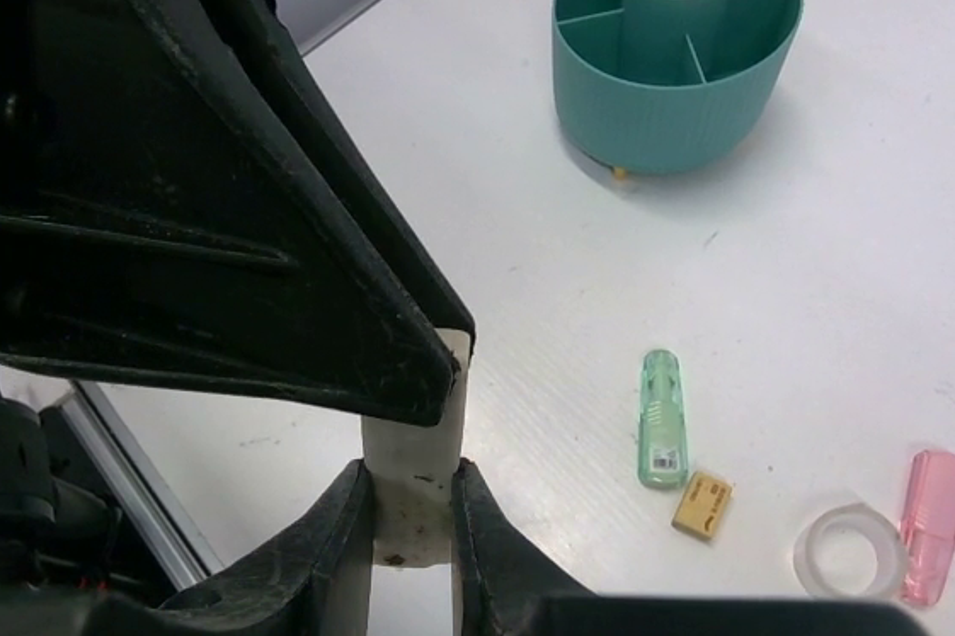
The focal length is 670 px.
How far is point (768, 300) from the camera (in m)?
0.424
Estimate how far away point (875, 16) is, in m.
0.501
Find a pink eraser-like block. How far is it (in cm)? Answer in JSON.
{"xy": [937, 500], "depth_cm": 35.2}
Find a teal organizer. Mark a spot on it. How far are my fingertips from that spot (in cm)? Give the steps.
Where the fingertips would meet: pixel (412, 479), depth ≈ 14.9 cm
Teal organizer: pixel (664, 73), depth ≈ 42.4 cm
Ahead = object depth - fingertip depth = 42.4 - 14.9 = 27.5 cm
Right of the fingertips ≈ 15.0 cm
Down from the fingertips ≈ -22.3 cm
Distance = √(ahead² + right² + down²) = √(27.5² + 15.0² + (-22.3)²) = 38.5 cm
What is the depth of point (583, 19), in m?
0.414
